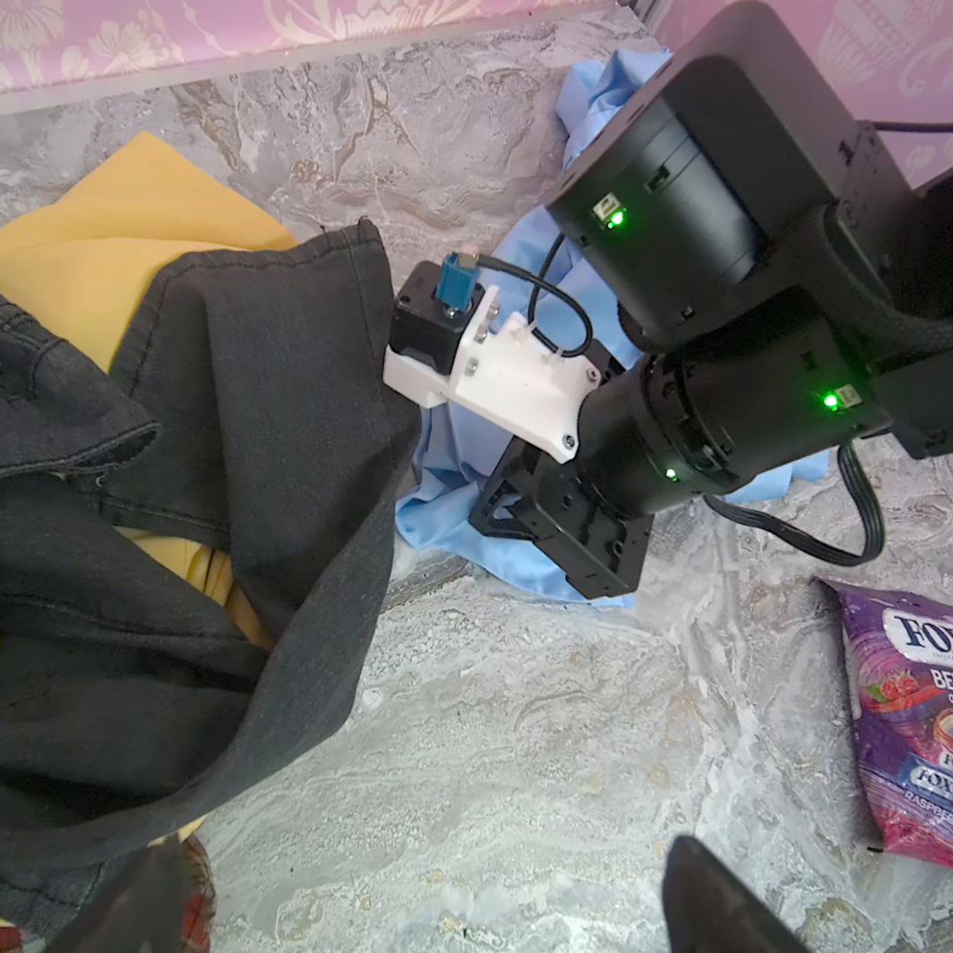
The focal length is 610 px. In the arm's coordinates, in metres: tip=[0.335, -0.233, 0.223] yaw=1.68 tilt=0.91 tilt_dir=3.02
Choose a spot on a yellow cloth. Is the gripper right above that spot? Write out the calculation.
Yellow cloth: at (72, 259)
Spot straight below the gripper: (292, 831)
Offset right in the picture ≈ -0.125 m
Offset up in the picture ≈ 0.230 m
Picture right, in the arm's axes = (cos(yaw), sin(yaw)) = (cos(1.68), sin(1.68)) = (-0.109, 0.994)
Picture up, in the arm's axes = (-sin(yaw), cos(yaw)) = (-0.994, -0.109)
Move = offset right × picture right + offset up × picture up = -0.125 × (-0.109, 0.994) + 0.230 × (-0.994, -0.109) = (-0.215, -0.149) m
Target = tip + move = (0.335, -0.233) + (-0.215, -0.149) = (0.120, -0.382) m
Length of the move = √((-0.215)² + (-0.149)²) = 0.262 m
Lined up (within 0.02 m)? 0.262 ≥ 0.02, so no
